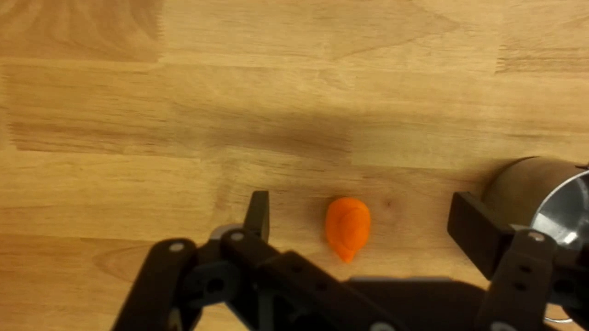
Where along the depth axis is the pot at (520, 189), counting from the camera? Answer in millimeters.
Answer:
The camera is 244 mm from the pot at (520, 189).
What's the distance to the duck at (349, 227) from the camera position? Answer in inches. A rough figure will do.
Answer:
Close to 10 in.
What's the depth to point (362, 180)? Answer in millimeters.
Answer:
Somewhere near 285 mm.
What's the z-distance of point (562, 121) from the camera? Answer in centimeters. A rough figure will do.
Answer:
Somewhere near 27 cm.
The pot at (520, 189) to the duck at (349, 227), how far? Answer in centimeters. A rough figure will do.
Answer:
My estimate is 13 cm.
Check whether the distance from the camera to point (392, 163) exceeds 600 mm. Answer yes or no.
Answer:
No
